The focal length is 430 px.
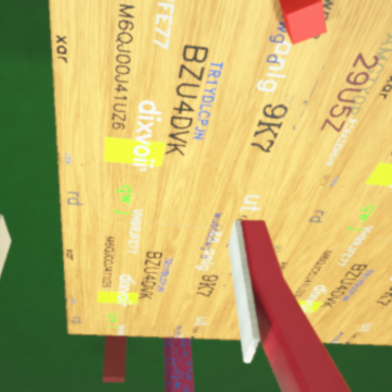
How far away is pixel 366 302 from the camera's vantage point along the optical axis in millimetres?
649

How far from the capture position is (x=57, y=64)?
1.092ft

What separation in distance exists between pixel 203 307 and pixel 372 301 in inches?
9.83

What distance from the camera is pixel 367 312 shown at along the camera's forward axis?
0.672 m

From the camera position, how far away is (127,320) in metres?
0.646

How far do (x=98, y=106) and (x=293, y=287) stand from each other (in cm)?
38.5

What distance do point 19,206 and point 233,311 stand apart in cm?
134.9

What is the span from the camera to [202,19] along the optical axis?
12.47 inches

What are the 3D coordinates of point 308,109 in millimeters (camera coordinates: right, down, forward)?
(99, -76, 385)

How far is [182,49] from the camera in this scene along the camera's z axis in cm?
33.3

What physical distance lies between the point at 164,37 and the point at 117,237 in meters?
0.252

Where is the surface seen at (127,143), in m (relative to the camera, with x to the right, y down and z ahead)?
(-0.064, -0.049, 0.396)

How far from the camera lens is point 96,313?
24.64 inches

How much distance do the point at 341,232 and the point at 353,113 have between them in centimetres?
17.6

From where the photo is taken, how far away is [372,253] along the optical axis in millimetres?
556

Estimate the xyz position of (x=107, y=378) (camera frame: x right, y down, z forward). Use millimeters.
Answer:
(-508, 1041, 2427)

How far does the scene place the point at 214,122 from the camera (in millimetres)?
387
